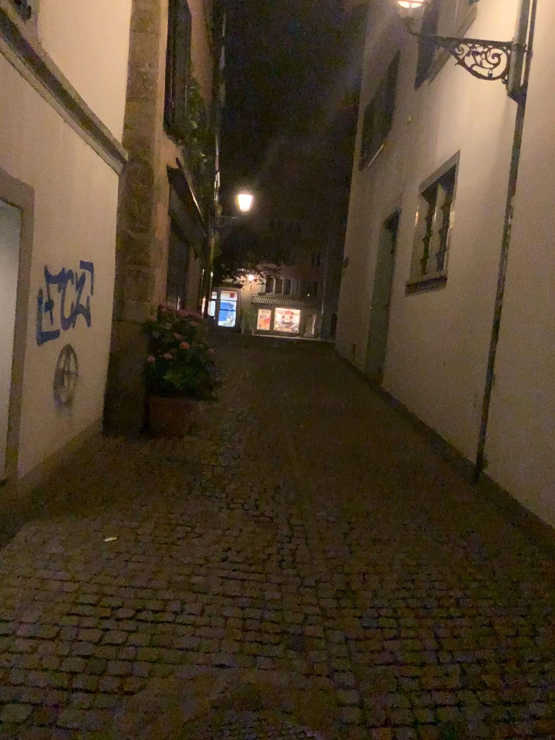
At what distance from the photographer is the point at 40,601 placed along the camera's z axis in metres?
2.93

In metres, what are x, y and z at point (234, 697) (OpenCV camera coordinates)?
(-0.17, 1.34, 2.45)

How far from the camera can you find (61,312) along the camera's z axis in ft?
14.7

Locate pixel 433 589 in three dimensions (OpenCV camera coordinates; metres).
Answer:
(0.88, 1.27, 3.44)

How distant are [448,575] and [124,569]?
1859mm

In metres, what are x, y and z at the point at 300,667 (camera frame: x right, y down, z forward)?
(0.11, 1.33, 2.68)

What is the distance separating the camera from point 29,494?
4.11 m

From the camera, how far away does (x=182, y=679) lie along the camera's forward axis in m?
2.51

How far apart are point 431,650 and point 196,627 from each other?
3.60 feet

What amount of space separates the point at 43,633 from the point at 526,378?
3.61 metres

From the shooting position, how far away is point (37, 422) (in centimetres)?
415

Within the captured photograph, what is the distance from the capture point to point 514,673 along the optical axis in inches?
107

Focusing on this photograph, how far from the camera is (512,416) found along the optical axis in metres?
4.78

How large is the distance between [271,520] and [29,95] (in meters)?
3.07

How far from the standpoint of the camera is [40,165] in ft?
12.4

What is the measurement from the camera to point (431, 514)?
14.8ft

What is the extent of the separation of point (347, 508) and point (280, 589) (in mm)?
1368

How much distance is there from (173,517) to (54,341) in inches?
59.5
